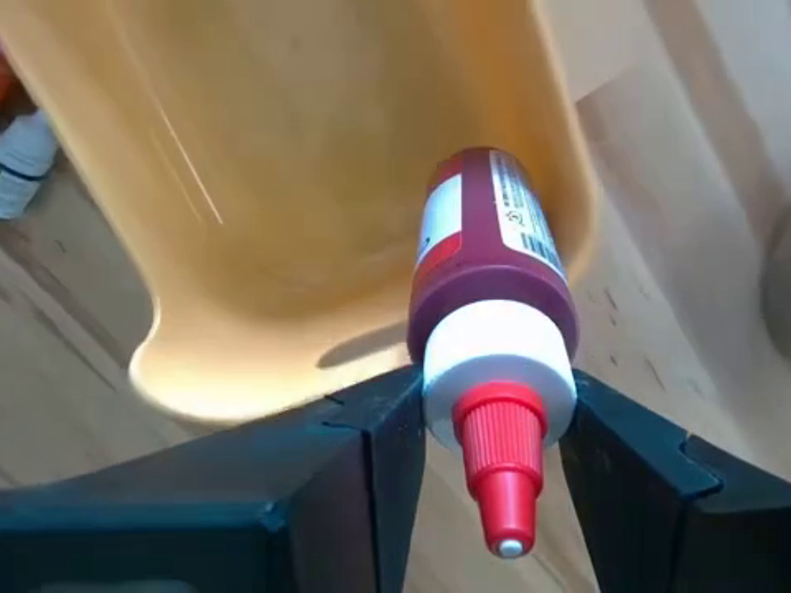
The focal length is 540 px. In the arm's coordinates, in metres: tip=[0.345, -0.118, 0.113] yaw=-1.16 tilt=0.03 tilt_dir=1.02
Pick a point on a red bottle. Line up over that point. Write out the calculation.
Red bottle: at (493, 331)
Going straight down, the gripper lands at: (497, 388)
Offset right in the image ≈ -0.002 m
Offset up in the image ≈ 0.018 m
Image right, in the arm's axes = (cos(yaw), sin(yaw)) = (cos(-1.16), sin(-1.16)) = (0.399, -0.917)
Image up, in the arm's axes = (-sin(yaw), cos(yaw)) = (0.917, 0.399)
Move = offset right × image right + offset up × image up = -0.002 × (0.399, -0.917) + 0.018 × (0.917, 0.399) = (0.016, 0.009) m
Target = tip + move = (0.345, -0.118) + (0.016, 0.009) = (0.361, -0.109) m
Distance to move = √(0.016² + 0.009²) = 0.018 m
Lined up to begin with (within 0.02 m)? 0.018 < 0.02, so yes
